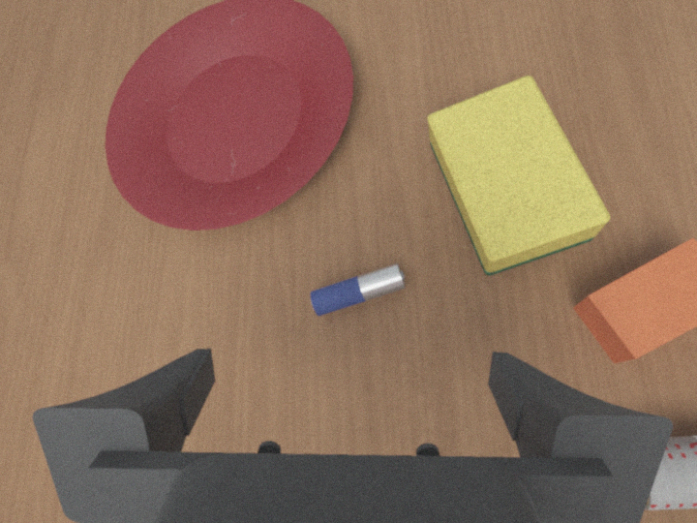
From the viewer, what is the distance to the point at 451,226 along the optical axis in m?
0.245

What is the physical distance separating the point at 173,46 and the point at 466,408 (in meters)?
0.307

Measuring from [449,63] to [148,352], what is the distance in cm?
25.6

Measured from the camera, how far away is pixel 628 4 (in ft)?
0.849

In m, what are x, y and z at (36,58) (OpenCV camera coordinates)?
(-0.262, -0.170, 0.371)

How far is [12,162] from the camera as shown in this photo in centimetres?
34.2

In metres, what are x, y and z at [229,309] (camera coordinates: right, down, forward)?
(-0.070, 0.028, 0.262)

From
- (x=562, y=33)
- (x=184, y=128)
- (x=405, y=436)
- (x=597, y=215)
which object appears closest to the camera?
(x=597, y=215)

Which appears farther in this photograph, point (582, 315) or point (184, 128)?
point (184, 128)

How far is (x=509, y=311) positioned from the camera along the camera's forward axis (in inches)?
8.86

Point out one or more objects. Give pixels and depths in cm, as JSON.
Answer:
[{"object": "battery", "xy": [357, 290], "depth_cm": 23.3}, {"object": "block", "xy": [645, 305], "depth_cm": 18.7}, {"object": "plate", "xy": [228, 113], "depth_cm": 30.0}, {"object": "sponge", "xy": [514, 176], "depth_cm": 21.4}]

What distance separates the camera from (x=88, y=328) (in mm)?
282

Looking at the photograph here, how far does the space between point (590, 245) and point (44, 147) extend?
38.2 centimetres

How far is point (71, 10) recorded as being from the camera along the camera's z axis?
0.379m

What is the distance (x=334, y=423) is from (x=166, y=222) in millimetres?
155

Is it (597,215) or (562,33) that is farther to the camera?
(562,33)

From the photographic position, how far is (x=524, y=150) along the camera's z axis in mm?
216

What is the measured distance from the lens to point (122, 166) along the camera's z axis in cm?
29.4
